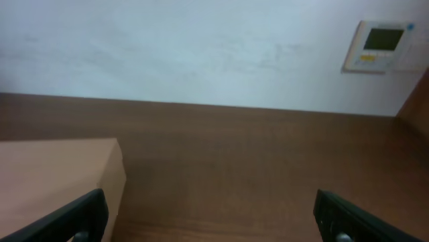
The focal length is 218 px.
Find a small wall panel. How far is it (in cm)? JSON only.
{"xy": [379, 44], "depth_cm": 55.5}
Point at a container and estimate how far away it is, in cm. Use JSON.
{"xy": [54, 176], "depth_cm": 28.0}
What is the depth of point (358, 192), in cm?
40.9
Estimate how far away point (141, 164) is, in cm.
44.8
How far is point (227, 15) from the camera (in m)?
0.543
